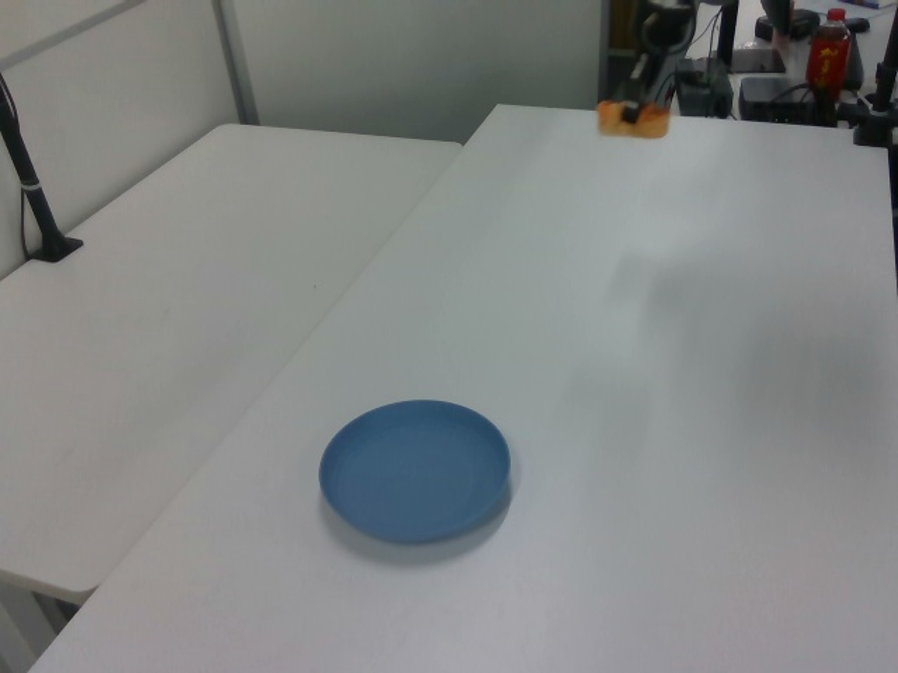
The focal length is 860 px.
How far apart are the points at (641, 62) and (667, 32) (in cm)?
4.9
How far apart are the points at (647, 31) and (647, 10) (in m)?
0.026
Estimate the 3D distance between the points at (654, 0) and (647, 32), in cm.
4.0
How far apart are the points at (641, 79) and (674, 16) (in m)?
0.086
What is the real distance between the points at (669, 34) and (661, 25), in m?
0.017
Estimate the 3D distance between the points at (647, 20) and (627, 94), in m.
0.105
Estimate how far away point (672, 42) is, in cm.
112.2
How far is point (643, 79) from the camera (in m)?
1.133
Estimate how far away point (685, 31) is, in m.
1.120
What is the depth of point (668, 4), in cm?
107.8
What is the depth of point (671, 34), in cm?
111.2
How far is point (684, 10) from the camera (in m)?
1.107
